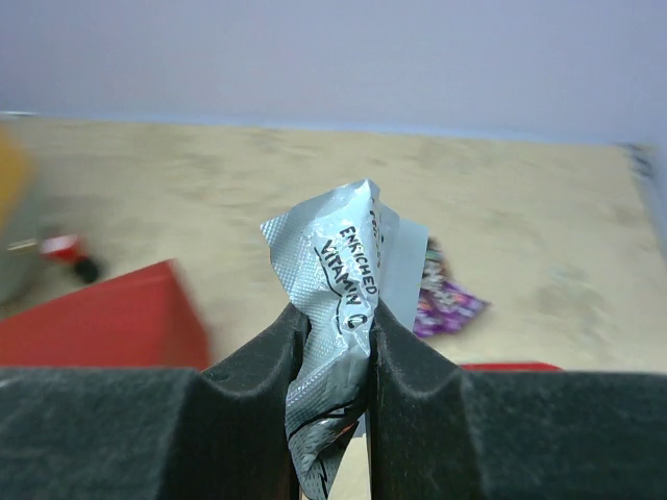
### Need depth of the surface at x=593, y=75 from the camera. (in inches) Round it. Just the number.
23

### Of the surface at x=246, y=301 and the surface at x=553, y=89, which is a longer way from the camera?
surface at x=553, y=89

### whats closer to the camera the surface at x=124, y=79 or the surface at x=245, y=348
surface at x=245, y=348

